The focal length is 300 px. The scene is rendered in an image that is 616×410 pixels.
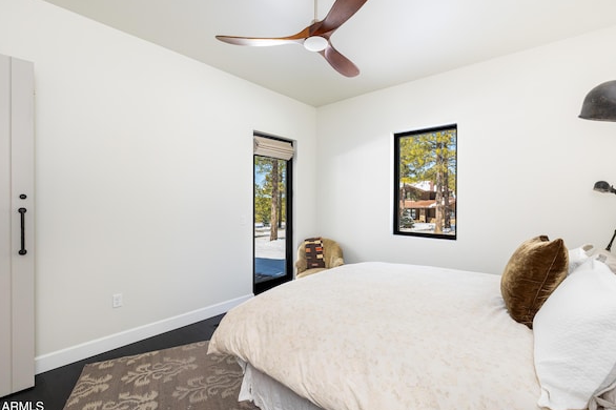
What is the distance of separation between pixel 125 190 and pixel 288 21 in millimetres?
1947

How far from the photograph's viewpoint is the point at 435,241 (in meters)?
3.27

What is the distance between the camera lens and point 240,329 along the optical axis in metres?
1.62

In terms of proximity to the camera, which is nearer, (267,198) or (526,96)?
(526,96)

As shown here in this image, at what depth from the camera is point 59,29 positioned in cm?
219

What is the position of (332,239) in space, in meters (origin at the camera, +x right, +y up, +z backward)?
(0.35, -0.48, -4.16)

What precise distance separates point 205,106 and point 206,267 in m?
1.69

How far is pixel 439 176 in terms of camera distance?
11.2 ft

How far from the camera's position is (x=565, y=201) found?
255cm

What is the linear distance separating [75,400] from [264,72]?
3.13m

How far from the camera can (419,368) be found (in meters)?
1.08

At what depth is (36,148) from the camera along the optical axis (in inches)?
82.8

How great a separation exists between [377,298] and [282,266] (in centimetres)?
258

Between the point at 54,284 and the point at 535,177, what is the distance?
4037 millimetres

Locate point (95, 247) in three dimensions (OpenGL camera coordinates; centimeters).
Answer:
(-172, -34, -238)

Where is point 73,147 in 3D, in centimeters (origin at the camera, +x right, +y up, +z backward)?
(-181, 44, -226)

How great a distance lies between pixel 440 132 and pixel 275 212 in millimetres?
2254

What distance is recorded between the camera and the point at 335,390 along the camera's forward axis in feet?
3.73

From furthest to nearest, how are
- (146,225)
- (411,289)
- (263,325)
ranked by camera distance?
(146,225), (411,289), (263,325)

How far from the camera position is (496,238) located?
113 inches

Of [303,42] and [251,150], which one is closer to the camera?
[303,42]

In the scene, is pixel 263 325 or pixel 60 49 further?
pixel 60 49

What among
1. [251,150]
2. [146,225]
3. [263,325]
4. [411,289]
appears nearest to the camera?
[263,325]
